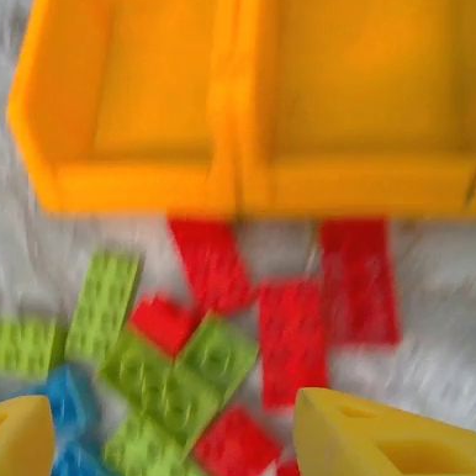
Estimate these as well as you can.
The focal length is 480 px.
The side-to-side move that centers the gripper on the lime brick @ column 22, row 348 is 0.09 m left.
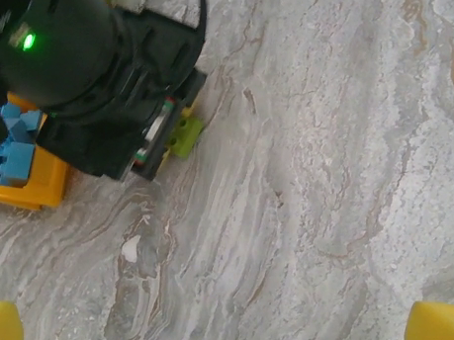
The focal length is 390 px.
The side-to-side move that centers the gripper on the lime green lego @ column 185, row 133 is 0.02 m left.
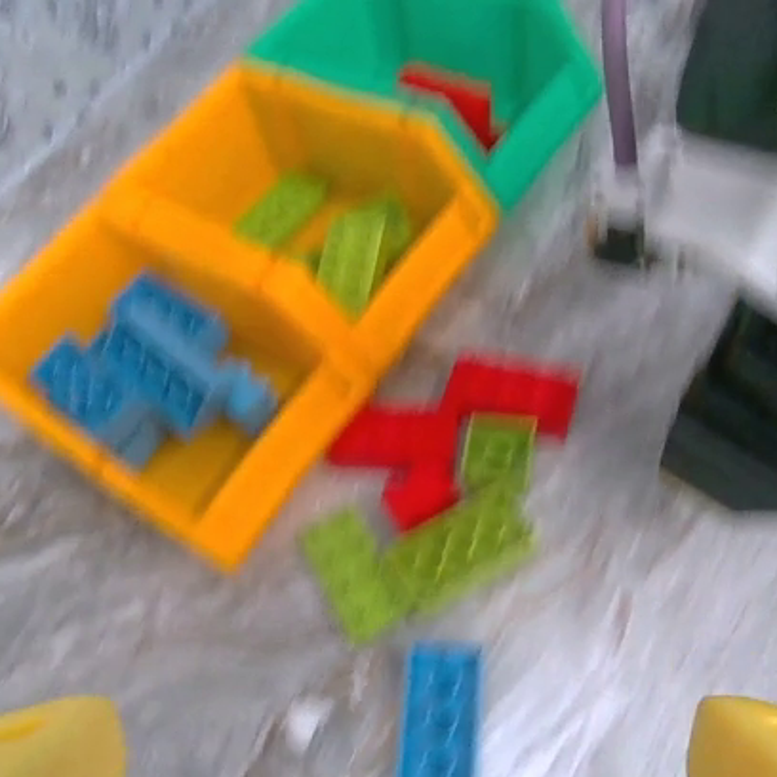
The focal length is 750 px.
The side-to-side move that centers the gripper on the blue brick @ column 153, row 309 is 0.13 m left.
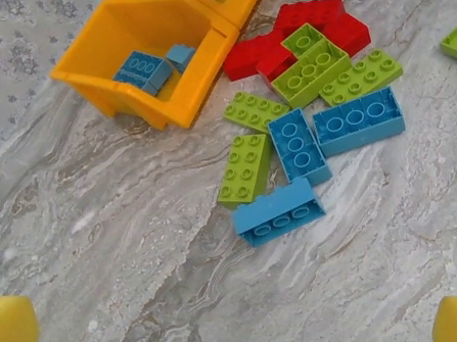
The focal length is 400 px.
The side-to-side move that centers the gripper on the blue brick @ column 296, row 147 is 0.05 m right.
